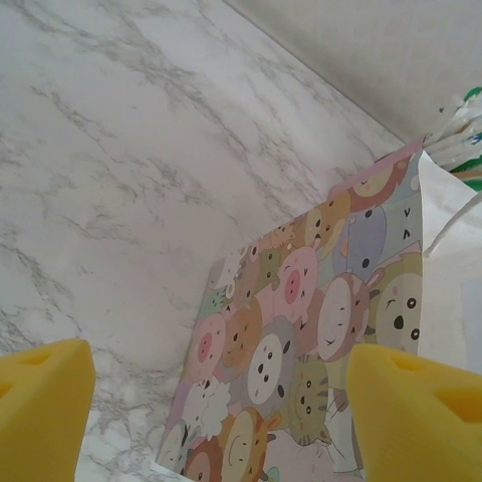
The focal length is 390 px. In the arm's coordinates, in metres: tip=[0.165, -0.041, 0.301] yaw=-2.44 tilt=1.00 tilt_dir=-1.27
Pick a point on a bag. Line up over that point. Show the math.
Bag: at (331, 281)
Going straight down, the gripper lands at: (45, 381)
Error right in the picture ≈ 0.137 m
Error up in the picture ≈ 0.061 m
Picture right, in the arm's axes = (cos(yaw), sin(yaw)) = (cos(-2.44), sin(-2.44)) = (-0.764, -0.645)
Picture up, in the arm's axes = (-sin(yaw), cos(yaw)) = (0.645, -0.764)
Move = error right × picture right + error up × picture up = 0.137 × (-0.764, -0.645) + 0.061 × (0.645, -0.764) = (-0.065, -0.135) m
Goal = tip + move = (0.165, -0.041) + (-0.065, -0.135) = (0.100, -0.176) m
Distance to move = √((-0.065)² + (-0.135)²) = 0.150 m
Lined up already (within 0.02 m)? 0.150 ≥ 0.02, so no
